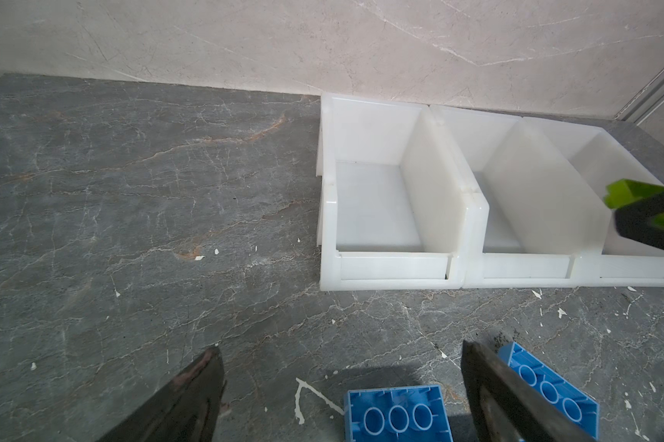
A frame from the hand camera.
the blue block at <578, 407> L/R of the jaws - right
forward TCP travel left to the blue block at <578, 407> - 4.5 centimeters
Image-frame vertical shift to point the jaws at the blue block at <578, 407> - down
